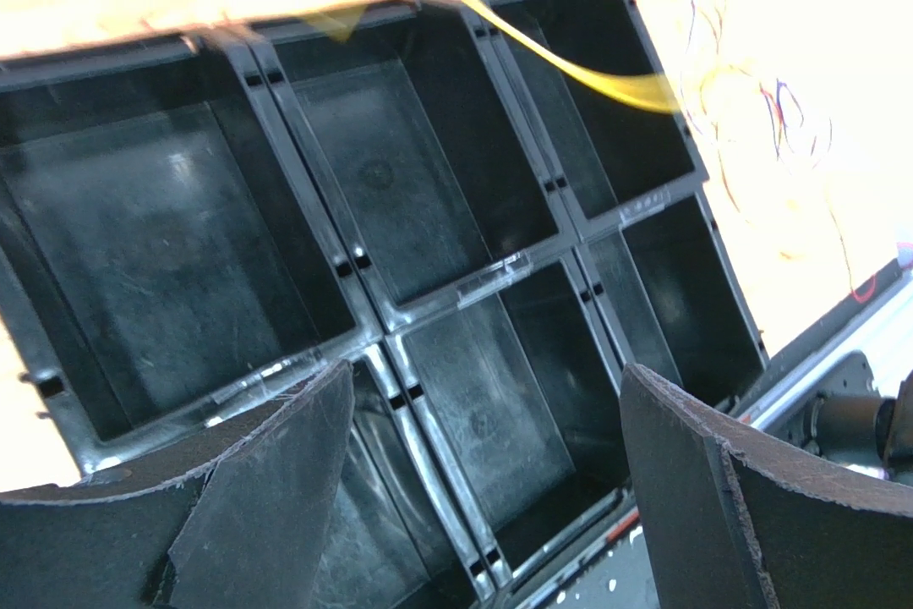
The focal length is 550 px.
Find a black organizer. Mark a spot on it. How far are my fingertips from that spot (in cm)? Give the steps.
Where the fingertips would meet: pixel (485, 379), depth ≈ 14.9 cm
Black organizer: pixel (197, 271), depth ≈ 28.2 cm
Ahead = object depth − fingertip depth = 28.2 − 14.9 = 13.3 cm
Right of the fingertips ≈ -15.0 cm
Down from the fingertips ≈ -3.8 cm
Distance = √(ahead² + right² + down²) = √(13.3² + (-15.0)² + (-3.8)²) = 20.4 cm
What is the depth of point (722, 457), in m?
0.09
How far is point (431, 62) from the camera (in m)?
0.33
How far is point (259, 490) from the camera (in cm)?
8.9
